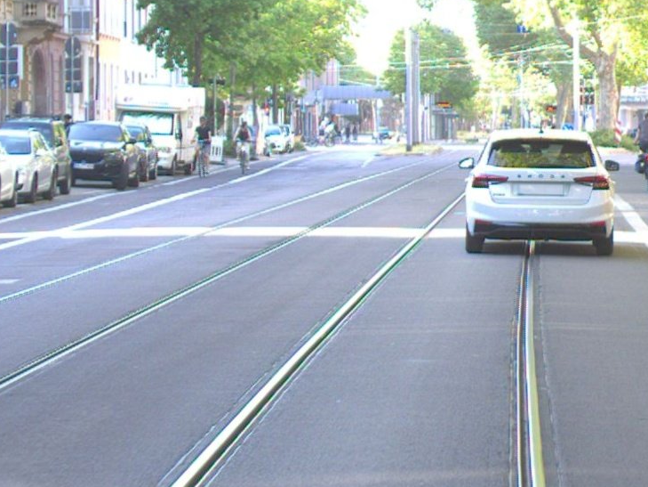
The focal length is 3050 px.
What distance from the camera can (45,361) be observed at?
63.1 feet

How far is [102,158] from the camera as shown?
3041 inches

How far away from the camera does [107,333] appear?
861 inches

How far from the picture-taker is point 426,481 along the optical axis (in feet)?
42.4

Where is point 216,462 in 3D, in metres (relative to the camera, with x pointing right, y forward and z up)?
(-0.48, 13.71, -0.97)

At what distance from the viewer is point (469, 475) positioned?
42.9 feet

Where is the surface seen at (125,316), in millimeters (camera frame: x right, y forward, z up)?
(-1543, 23966, -562)

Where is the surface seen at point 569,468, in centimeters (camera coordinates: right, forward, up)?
(107, 1326, -98)

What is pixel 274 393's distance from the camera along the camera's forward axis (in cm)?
1709

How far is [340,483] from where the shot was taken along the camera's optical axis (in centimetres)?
1296

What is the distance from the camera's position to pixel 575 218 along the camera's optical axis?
111 feet

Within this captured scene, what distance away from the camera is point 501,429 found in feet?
49.0
